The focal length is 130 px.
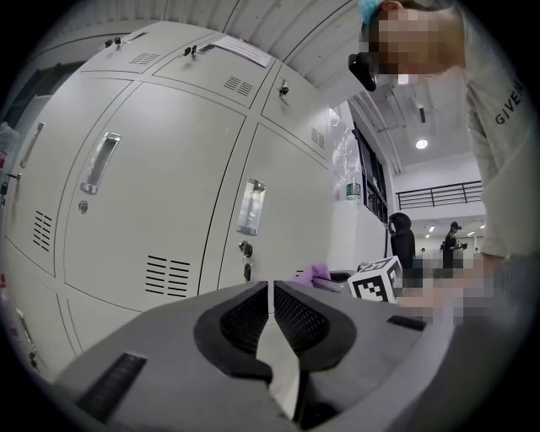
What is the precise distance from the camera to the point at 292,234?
28.7 centimetres

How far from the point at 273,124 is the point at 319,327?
0.377m

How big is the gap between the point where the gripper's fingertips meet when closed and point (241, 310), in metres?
0.050

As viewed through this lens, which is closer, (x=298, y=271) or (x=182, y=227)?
(x=182, y=227)

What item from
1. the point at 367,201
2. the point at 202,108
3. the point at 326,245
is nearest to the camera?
the point at 202,108

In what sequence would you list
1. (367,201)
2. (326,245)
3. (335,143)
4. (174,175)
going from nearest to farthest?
(174,175)
(326,245)
(335,143)
(367,201)

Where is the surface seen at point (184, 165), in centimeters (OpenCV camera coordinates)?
(-14.3, -8.4, 18.0)

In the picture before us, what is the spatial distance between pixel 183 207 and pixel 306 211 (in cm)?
26.8

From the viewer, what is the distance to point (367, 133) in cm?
300.5

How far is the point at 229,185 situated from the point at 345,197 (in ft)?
1.761

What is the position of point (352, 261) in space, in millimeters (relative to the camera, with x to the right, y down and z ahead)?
(242, 136, 329)

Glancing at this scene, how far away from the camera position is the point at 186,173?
182 millimetres

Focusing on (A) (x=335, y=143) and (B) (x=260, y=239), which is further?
(A) (x=335, y=143)

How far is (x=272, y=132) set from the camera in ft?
0.921

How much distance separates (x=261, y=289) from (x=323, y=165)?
1.323 feet

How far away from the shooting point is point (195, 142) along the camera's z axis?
19.0 cm

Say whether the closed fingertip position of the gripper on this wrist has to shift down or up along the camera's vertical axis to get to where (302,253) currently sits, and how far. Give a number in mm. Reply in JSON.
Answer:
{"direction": "down", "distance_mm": 38}

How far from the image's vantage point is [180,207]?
175 millimetres

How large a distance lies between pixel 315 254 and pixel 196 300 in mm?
313

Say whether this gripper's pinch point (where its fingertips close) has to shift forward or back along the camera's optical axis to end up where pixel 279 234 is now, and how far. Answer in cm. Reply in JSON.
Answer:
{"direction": "forward", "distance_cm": 15.9}

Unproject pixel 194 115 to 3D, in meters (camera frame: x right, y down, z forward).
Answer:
(-0.148, -0.197, 0.188)

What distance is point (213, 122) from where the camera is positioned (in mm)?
208

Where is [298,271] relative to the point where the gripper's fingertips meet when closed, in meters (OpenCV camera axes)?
(0.059, 0.080, 0.180)

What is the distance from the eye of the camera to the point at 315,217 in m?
0.336

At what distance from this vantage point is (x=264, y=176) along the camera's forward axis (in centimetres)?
26.0

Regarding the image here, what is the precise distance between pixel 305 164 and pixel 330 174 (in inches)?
4.81

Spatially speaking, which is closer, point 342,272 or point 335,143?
point 342,272
